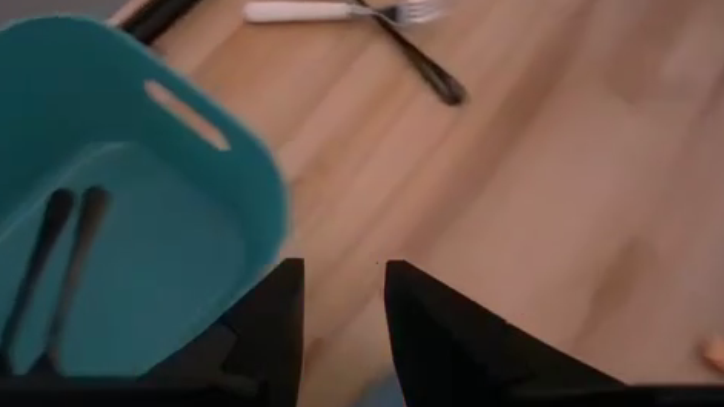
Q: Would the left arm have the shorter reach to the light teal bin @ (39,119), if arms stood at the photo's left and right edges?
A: Yes.
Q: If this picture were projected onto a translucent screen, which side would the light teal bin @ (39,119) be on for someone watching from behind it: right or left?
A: Right.
